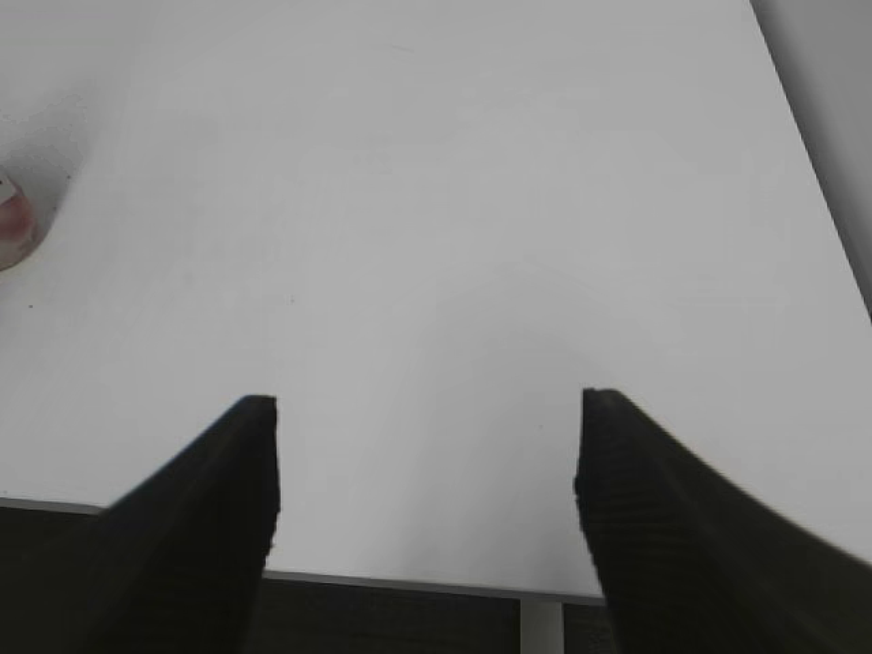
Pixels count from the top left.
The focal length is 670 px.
How far must the arm move sideways so the gripper is aligned with the bottle?
Answer: 24.4 cm to the left
how far is the bottle in front of gripper along the direction its pointing
Answer: 29.9 cm
